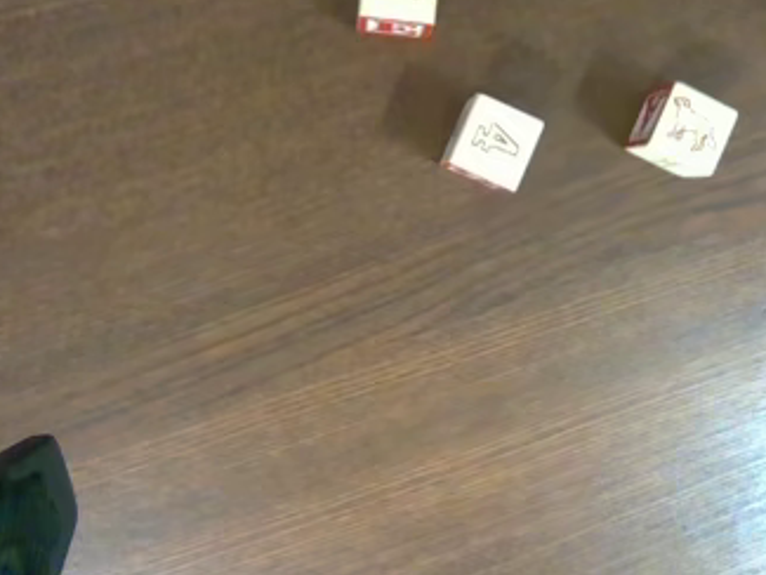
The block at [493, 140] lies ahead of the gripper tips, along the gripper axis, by 0.21 m.
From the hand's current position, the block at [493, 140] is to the right.
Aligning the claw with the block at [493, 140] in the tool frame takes 0.02 m right and 0.04 m down.
